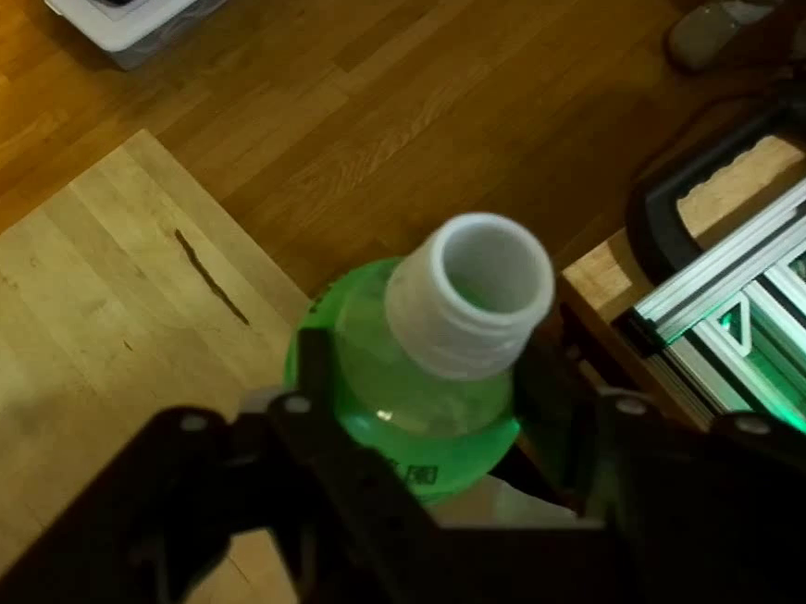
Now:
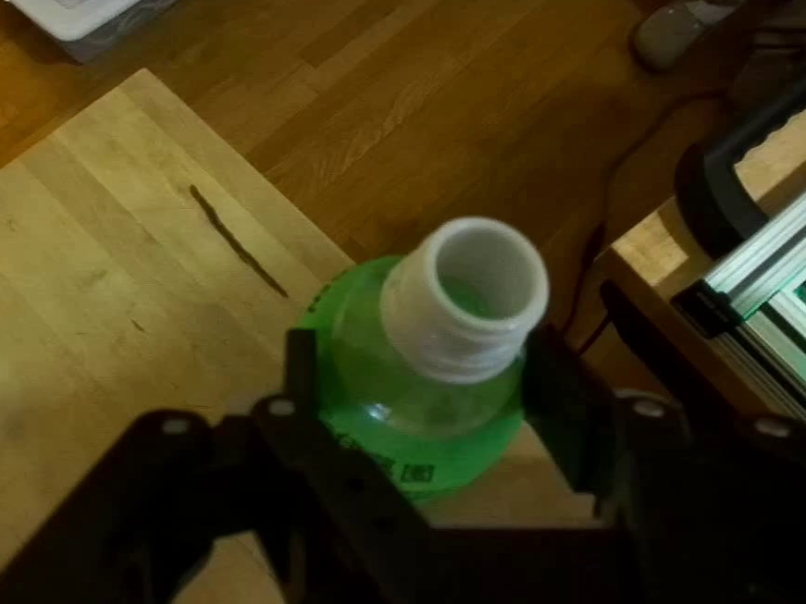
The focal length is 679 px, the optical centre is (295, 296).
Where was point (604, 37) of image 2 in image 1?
[639, 37]
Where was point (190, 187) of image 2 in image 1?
[175, 231]
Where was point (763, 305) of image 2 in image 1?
[687, 332]
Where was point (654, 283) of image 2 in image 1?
[598, 307]
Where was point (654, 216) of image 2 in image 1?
[604, 246]
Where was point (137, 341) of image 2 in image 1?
[127, 358]
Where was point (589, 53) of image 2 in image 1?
[622, 53]
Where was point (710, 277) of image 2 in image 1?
[640, 306]
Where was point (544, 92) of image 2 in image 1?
[574, 93]
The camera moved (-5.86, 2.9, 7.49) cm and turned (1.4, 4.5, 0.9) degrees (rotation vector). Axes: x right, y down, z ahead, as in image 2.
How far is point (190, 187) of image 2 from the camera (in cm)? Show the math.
Match in image 1: (175, 231)
Lens distortion: small
Without the rotation = (175, 231) rotated by (-1.4, -4.5, -0.9) degrees = (119, 249)
Shift in x = 119 - 190 = -71 px
Pixels from centre = 119 - 295 = -176 px
Depth = (focal length * move right - pixels from centre * move ahead) / shift = (679 * (-5.86) - (-176) * 7.49) / (-71) = (-3978.94 - (-1318.24)) / (-71) = -2660.7 / (-71) = 37.5 cm
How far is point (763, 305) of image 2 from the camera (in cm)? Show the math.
Match in image 1: (687, 332)
Lens distortion: small
Without the rotation = (687, 332) rotated by (-1.4, -4.5, -0.9) degrees = (620, 341)
Shift in x = 620 - 763 = -143 px
Pixels from centre = 620 - 295 = 325 px
Depth = (focal length * move right - pixels from centre * move ahead) / shift = (679 * (-5.86) - 325 * 7.49) / (-143) = (-3978.94 - 2434.25) / (-143) = -6413.19 / (-143) = 44.8 cm
